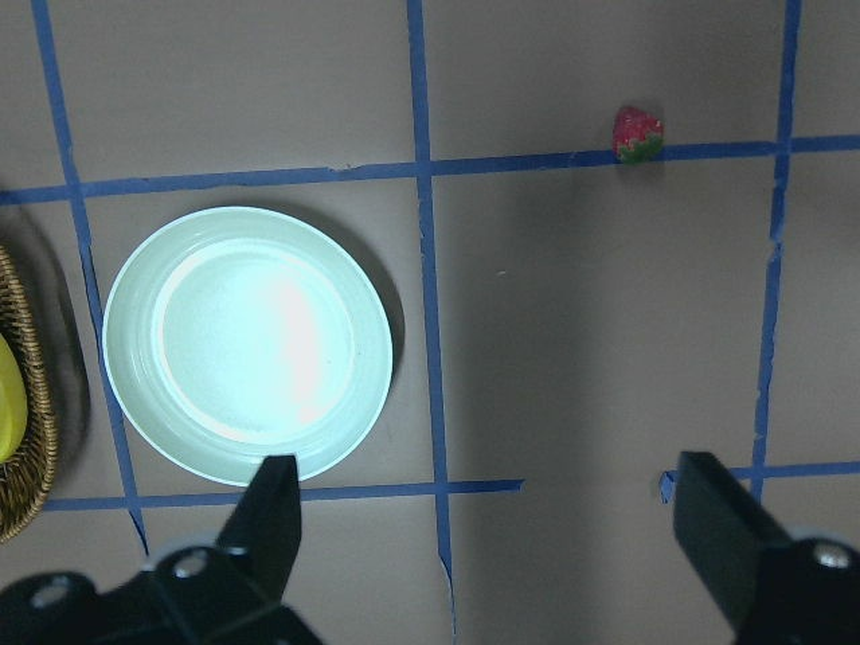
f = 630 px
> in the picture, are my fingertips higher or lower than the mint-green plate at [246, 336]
Lower
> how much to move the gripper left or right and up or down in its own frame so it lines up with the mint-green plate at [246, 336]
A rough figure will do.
156 millimetres to the left / 32 millimetres down
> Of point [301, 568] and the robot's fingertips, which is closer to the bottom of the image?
Point [301, 568]
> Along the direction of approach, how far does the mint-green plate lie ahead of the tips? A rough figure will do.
About 282 millimetres
